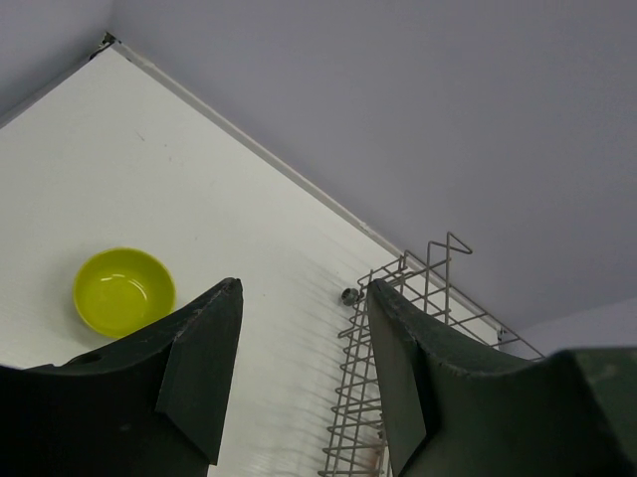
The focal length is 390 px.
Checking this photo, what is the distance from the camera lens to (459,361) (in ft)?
0.229

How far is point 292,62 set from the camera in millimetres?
641

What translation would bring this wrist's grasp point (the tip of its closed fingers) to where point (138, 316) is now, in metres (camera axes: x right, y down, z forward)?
(-0.223, 0.075, 0.337)

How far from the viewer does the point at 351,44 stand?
23.63 inches

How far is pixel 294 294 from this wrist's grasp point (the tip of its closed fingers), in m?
0.521

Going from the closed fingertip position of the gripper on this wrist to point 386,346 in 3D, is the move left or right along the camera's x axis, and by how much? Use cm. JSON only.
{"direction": "right", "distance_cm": 2.5}

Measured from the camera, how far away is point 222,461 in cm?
48.2

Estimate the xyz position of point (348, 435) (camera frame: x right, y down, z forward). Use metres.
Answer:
(0.043, 0.301, 0.606)

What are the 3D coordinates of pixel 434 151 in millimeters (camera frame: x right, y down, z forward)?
(206, -169, 708)

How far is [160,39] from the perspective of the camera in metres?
0.661

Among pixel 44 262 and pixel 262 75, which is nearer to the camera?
pixel 44 262

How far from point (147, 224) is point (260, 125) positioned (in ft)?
1.008

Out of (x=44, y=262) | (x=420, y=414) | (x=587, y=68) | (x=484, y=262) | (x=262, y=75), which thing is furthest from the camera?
(x=484, y=262)

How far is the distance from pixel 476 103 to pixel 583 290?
55.7 cm

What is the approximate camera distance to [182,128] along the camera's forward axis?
66.8 centimetres

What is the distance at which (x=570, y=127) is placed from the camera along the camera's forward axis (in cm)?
62.0

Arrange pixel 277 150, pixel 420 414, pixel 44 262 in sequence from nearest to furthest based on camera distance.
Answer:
pixel 420 414, pixel 44 262, pixel 277 150

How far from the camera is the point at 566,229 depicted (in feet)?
2.531

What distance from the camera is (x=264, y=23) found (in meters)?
0.605

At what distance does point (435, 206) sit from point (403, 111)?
0.735 feet

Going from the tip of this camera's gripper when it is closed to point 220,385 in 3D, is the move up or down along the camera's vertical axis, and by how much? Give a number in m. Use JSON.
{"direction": "down", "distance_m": 0.027}

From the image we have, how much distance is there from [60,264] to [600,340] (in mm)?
1066

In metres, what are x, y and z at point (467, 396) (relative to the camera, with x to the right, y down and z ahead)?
(0.020, 0.021, 0.053)

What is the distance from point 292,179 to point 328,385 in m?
0.402

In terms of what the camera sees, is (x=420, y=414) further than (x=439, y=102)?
No

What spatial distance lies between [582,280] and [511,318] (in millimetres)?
214

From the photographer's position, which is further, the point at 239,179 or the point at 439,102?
the point at 239,179
